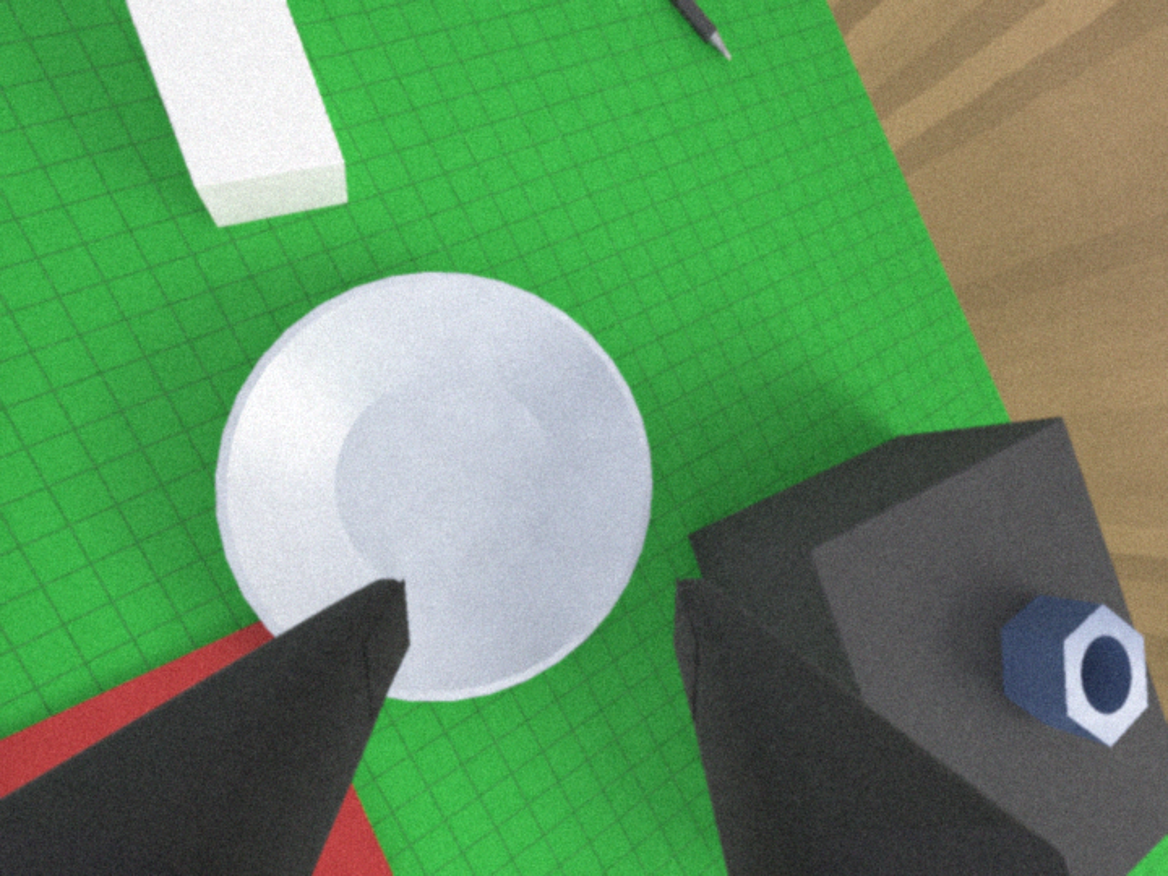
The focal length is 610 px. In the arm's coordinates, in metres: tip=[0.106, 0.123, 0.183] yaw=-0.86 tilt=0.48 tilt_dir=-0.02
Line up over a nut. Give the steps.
Nut: pixel (1055, 661)
Spot straight below the gripper: (478, 568)
Gap right in the image ≈ 0.169 m
Gap up in the image ≈ -0.026 m
Image right, in the arm's axes = (cos(yaw), sin(yaw)) = (cos(-0.86), sin(-0.86)) = (0.652, -0.758)
Image up, in the arm's axes = (-sin(yaw), cos(yaw)) = (0.758, 0.652)
Move = gap right × image right + gap up × image up = 0.169 × (0.652, -0.758) + (-0.026) × (0.758, 0.652) = (0.090, -0.145) m
New position = tip + move = (0.106, 0.123) + (0.090, -0.145) = (0.196, -0.022) m
Length of the move = √(0.090² + (-0.145)²) = 0.171 m
Lined up already (within 0.02 m)? 0.171 ≥ 0.02, so no
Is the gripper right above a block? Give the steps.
Block: pixel (242, 106)
Spot straight below the gripper: (478, 568)
Gap right in the image ≈ -0.080 m
Gap up in the image ≈ 0.148 m
Image right, in the arm's axes = (cos(yaw), sin(yaw)) = (cos(-0.86), sin(-0.86)) = (0.652, -0.758)
Image up, in the arm's axes = (-sin(yaw), cos(yaw)) = (0.758, 0.652)
Move = gap right × image right + gap up × image up = -0.080 × (0.652, -0.758) + 0.148 × (0.758, 0.652) = (0.060, 0.157) m
New position = tip + move = (0.106, 0.123) + (0.060, 0.157) = (0.166, 0.280) m
Length of the move = √(0.060² + 0.157²) = 0.168 m
Lined up (within 0.02 m)? 0.168 ≥ 0.02, so no
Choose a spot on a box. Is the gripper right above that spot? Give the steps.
Box: pixel (931, 610)
Spot straight below the gripper: (478, 568)
Gap right in the image ≈ 0.138 m
Gap up in the image ≈ -0.012 m
Image right, in the arm's axes = (cos(yaw), sin(yaw)) = (cos(-0.86), sin(-0.86)) = (0.652, -0.758)
Image up, in the arm's axes = (-sin(yaw), cos(yaw)) = (0.758, 0.652)
Move = gap right × image right + gap up × image up = 0.138 × (0.652, -0.758) + (-0.012) × (0.758, 0.652) = (0.081, -0.112) m
New position = tip + move = (0.106, 0.123) + (0.081, -0.112) = (0.187, 0.011) m
Length of the move = √(0.081² + (-0.112)²) = 0.138 m
Lined up (within 0.02 m)? 0.138 ≥ 0.02, so no
